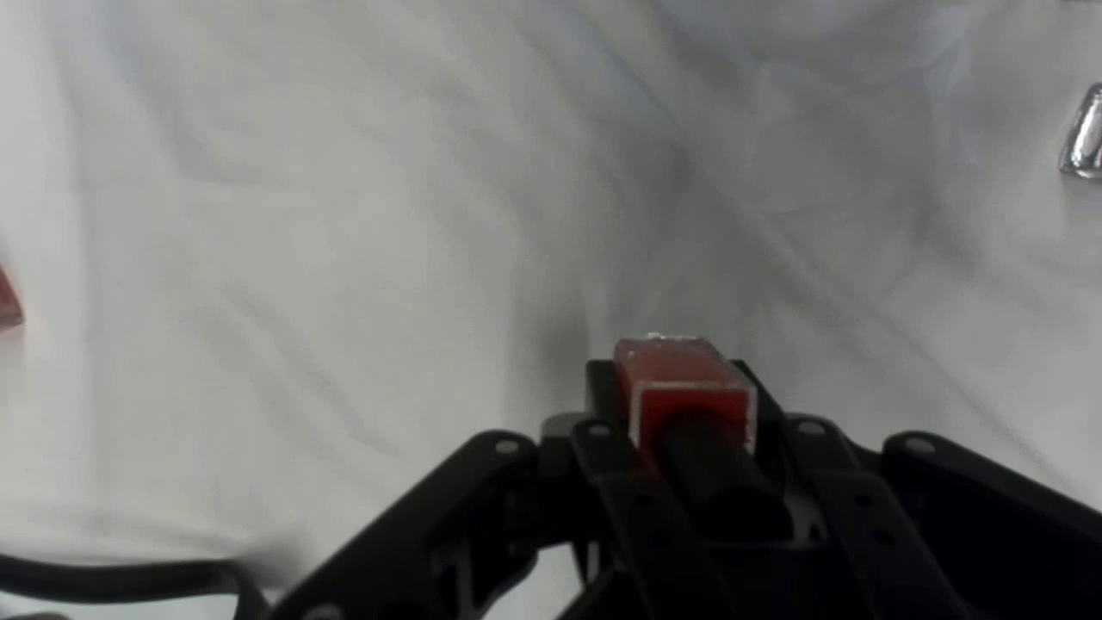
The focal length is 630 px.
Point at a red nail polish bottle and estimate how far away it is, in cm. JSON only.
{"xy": [688, 413], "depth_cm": 13.3}
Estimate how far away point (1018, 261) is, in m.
0.20
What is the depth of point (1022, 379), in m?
0.21
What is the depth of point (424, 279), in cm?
21.1
